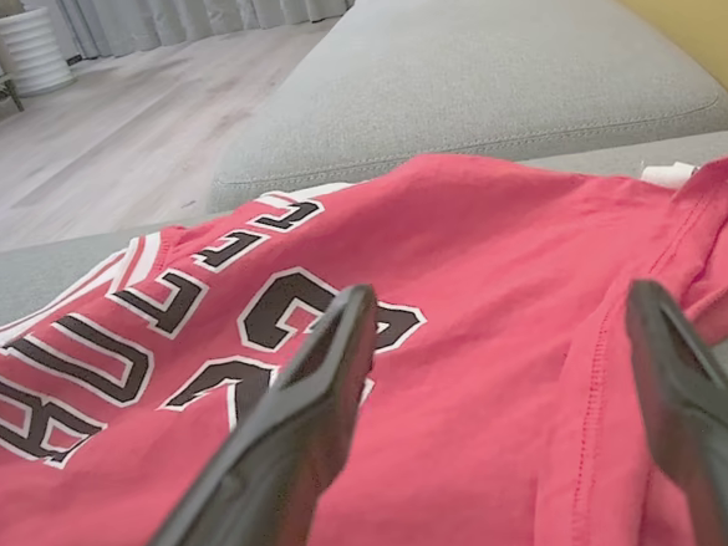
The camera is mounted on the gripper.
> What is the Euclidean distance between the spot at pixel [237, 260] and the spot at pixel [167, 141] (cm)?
They're about 190.8 cm apart.
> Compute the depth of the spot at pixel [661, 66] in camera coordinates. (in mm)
Around 591 mm.
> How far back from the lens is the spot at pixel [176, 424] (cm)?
The depth is 23.6 cm.
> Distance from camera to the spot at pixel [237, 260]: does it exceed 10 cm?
Yes
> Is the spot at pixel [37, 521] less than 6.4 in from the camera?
No
